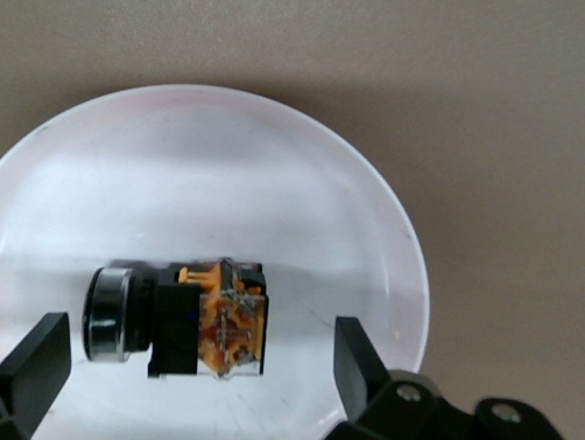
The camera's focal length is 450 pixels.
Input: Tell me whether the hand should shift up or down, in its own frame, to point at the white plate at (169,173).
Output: Up
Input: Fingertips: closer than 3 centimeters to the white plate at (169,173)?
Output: No
